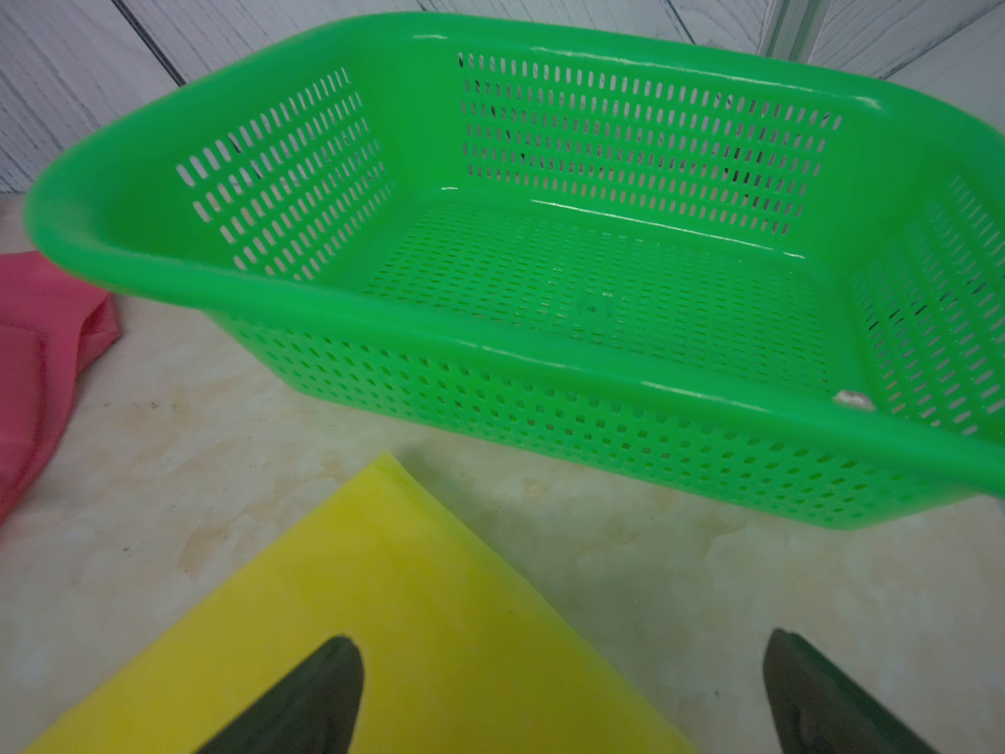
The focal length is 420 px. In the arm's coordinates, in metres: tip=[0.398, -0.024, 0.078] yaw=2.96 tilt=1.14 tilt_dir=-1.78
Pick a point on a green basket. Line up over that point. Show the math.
Green basket: pixel (588, 247)
Where the gripper would land: (558, 674)
Error right in the image ~ 0.017 m
Error up in the image ~ 0.230 m
Image right, in the arm's axes = (cos(yaw), sin(yaw)) = (cos(2.96), sin(2.96)) = (-0.984, 0.181)
Image up, in the arm's axes = (-sin(yaw), cos(yaw)) = (-0.181, -0.984)
Move = error right * image right + error up * image up = 0.017 * (-0.984, 0.181) + 0.230 * (-0.181, -0.984) = (-0.058, -0.223) m
Goal = tip + move = (0.398, -0.024) + (-0.058, -0.223) = (0.340, -0.247) m
Distance to move = sqrt((-0.058)**2 + (-0.223)**2) = 0.230 m
Lined up to begin with (within 0.02 m)? 0.230 >= 0.02, so no
